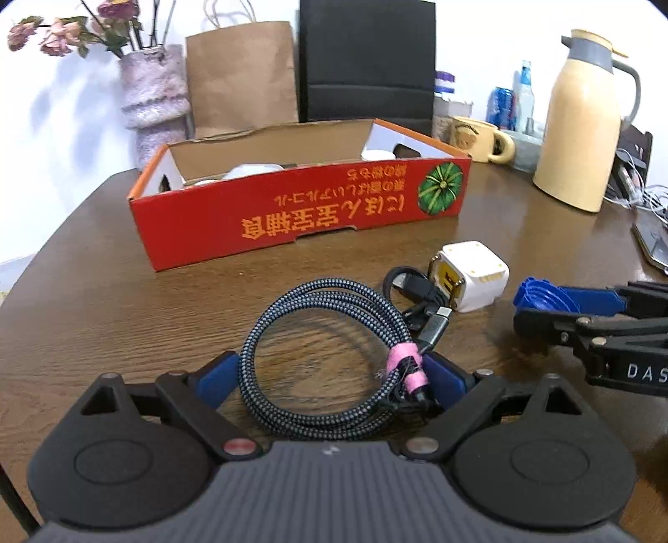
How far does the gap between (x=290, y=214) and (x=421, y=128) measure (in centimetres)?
44.5

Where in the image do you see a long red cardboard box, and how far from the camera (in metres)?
[301,213], 0.262 metres

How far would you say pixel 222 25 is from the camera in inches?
17.34

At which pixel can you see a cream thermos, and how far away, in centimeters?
(578, 125), 32.4 centimeters

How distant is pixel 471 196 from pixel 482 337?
0.26 meters

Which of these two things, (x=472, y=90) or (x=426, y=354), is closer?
(x=426, y=354)

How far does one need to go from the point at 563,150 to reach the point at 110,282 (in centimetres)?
62.5

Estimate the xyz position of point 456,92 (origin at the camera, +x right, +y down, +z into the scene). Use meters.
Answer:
(0.309, -0.466, 0.634)

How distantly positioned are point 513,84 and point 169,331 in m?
0.95

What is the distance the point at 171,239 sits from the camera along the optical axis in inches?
9.12

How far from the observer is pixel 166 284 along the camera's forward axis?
23.3cm

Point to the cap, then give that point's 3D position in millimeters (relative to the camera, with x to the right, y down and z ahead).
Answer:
[543,293], at (139, 9, 171)

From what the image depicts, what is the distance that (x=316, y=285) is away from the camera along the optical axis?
0.17 metres

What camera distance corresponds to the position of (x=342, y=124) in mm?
443

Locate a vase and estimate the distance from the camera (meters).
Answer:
[155, 92], 0.398 meters

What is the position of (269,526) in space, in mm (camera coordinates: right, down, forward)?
(-10, 39, 37)

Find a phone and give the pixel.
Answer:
(651, 247)

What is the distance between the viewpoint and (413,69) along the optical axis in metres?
0.48

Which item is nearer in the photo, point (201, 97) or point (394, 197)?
point (394, 197)

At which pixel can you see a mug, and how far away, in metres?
[480,138], 0.512 metres

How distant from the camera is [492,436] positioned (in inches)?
2.28

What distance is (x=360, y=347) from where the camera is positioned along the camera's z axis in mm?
185

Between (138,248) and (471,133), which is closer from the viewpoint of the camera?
(138,248)
